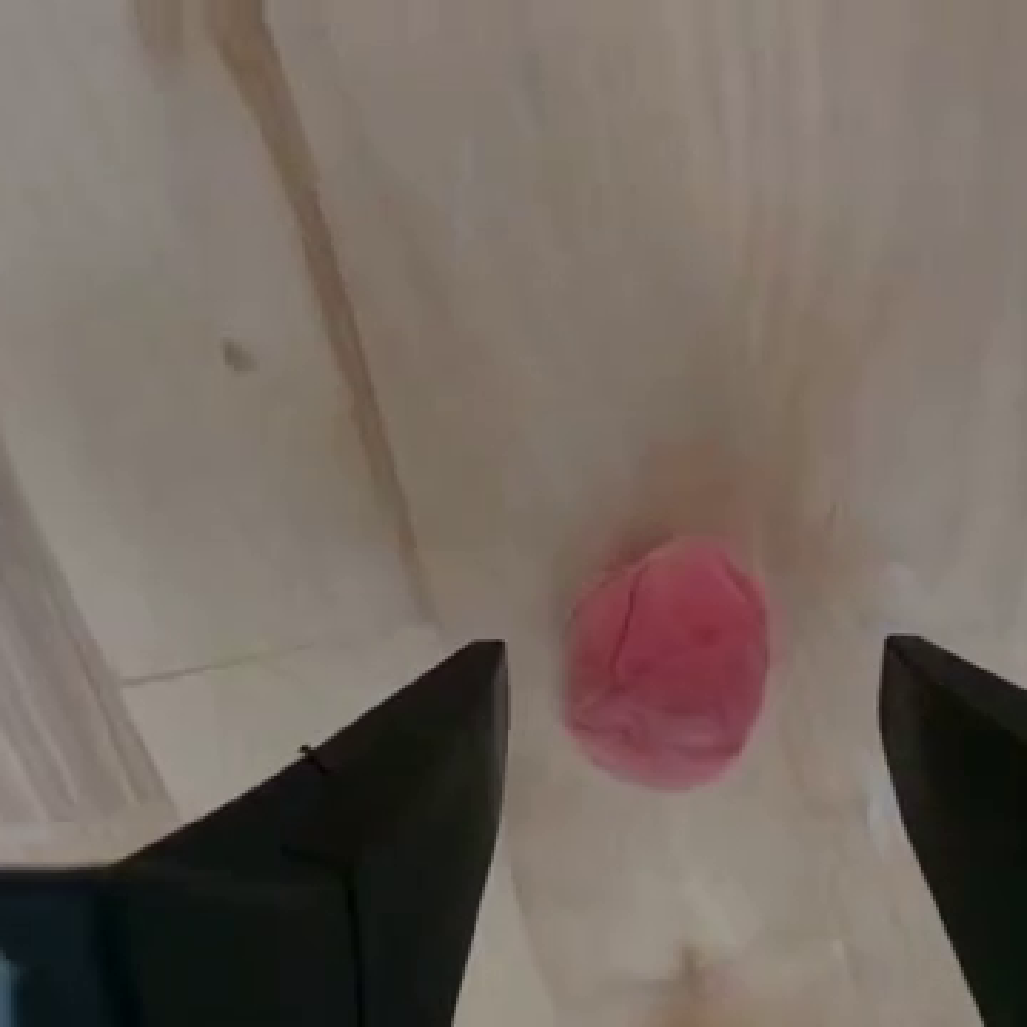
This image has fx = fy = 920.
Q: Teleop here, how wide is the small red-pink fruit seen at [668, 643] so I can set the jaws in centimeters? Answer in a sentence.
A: The width of the small red-pink fruit seen at [668, 643] is 2.4 centimeters.
